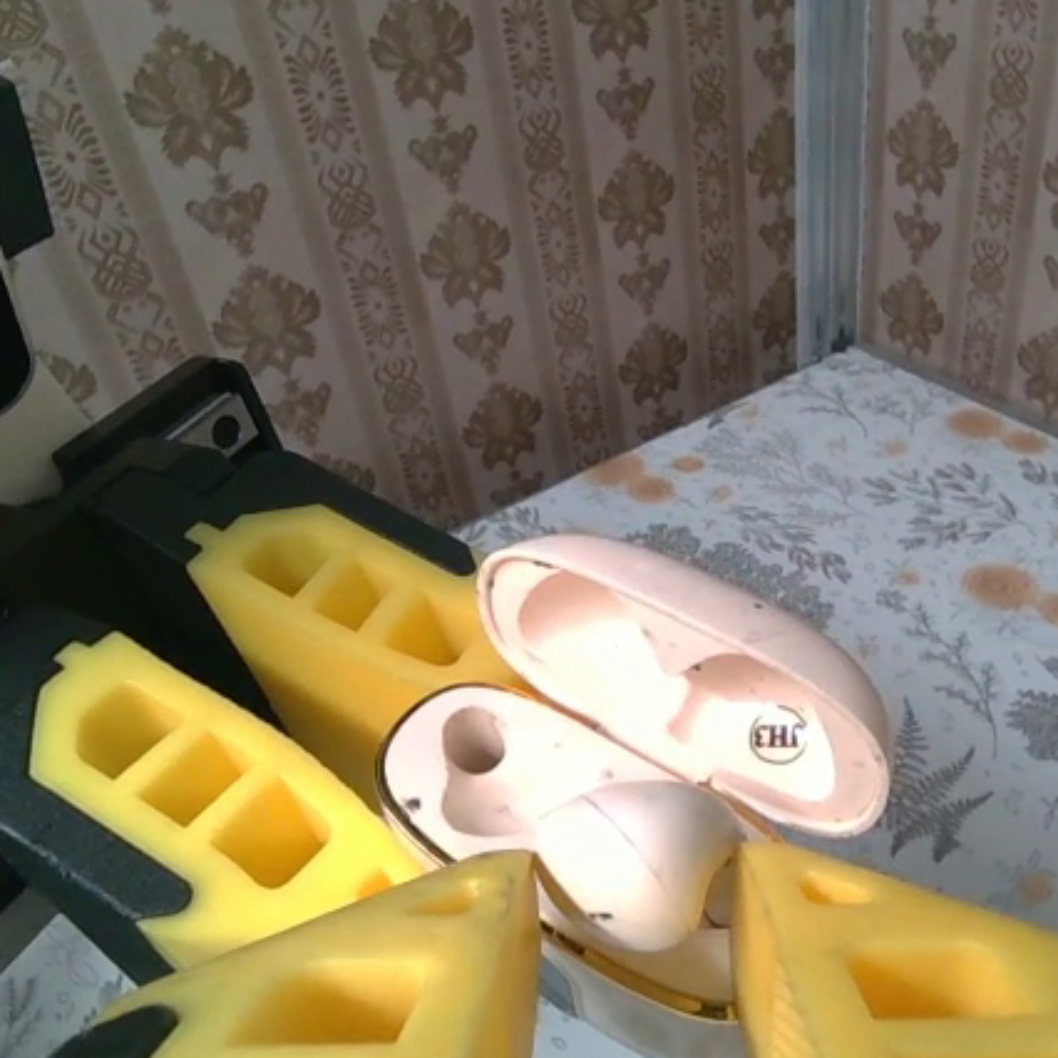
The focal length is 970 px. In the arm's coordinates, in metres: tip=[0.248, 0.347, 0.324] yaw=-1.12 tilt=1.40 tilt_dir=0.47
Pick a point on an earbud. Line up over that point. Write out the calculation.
Earbud: at (632, 860)
Spot straight below the gripper: (637, 892)
Error right in the image ≈ 0.001 m
Error up in the image ≈ -0.005 m (as if seen from straight overhead; perspective puts the point's pixel above the landing spot)
Image right, in the arm's axes = (cos(yaw), sin(yaw)) = (cos(-1.12), sin(-1.12)) = (0.436, -0.900)
Image up, in the arm's axes = (-sin(yaw), cos(yaw)) = (0.900, 0.436)
Move = error right × image right + error up × image up = 0.001 × (0.436, -0.900) + (-0.005) × (0.900, 0.436) = (-0.004, -0.003) m
New position = tip + move = (0.248, 0.347) + (-0.004, -0.003) = (0.244, 0.344) m
Distance to move = √((-0.004)² + (-0.003)²) = 0.005 m
Already lined up (within 0.02 m)? 0.005 < 0.02, so yes
